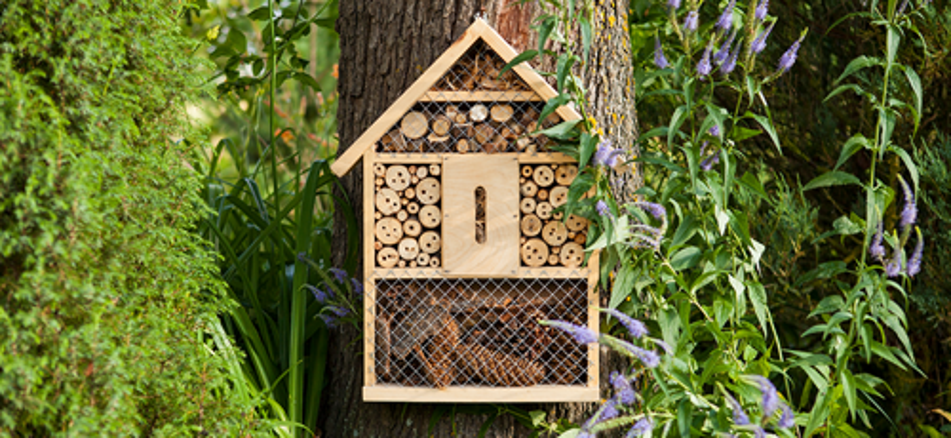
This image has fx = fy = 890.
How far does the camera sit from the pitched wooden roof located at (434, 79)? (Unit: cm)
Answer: 96.8
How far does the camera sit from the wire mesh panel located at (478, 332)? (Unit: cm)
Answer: 100.5
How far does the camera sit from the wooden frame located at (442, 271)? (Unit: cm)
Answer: 97.8
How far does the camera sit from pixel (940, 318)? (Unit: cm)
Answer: 120.9
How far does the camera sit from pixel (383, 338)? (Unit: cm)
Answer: 99.7
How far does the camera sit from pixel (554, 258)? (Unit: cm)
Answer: 98.7
